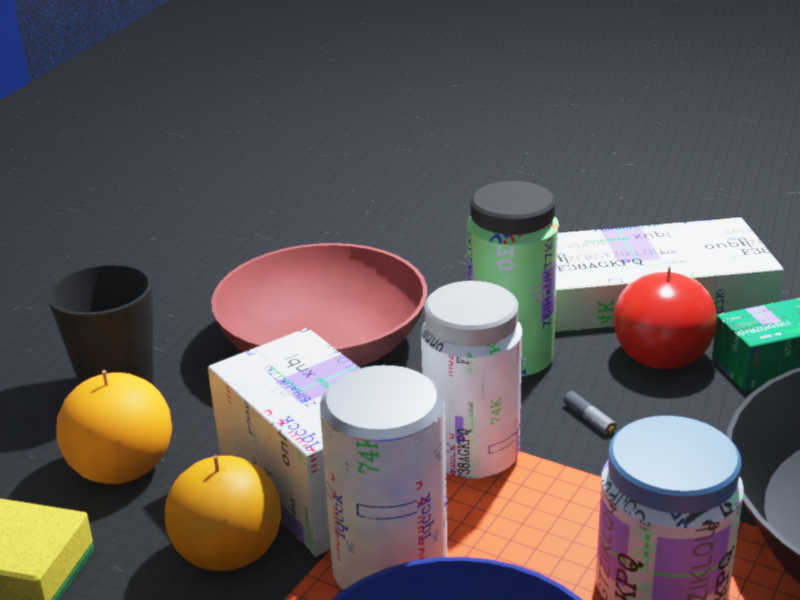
- What's the distance from my viewpoint to pixel (396, 435)?
a) 61.3 cm b) 121.5 cm
- a) 61.3 cm
- What distance separates the jar near (668, 512) from the camera?
a) 61.1 cm b) 31.5 cm
- a) 61.1 cm
- Tell me the distance from the viewpoint to the can near (383, 470).
a) 14.9 cm b) 7.3 cm c) 62.2 cm d) 30.4 cm
- c) 62.2 cm
- Quick sanity check: the cup near (107, 330) more than 60 cm out from the camera?
a) No b) Yes
- b) Yes
- Which sits further from the lens, pixel (658, 510) or pixel (120, 256)?
a) pixel (658, 510) b) pixel (120, 256)
- b) pixel (120, 256)
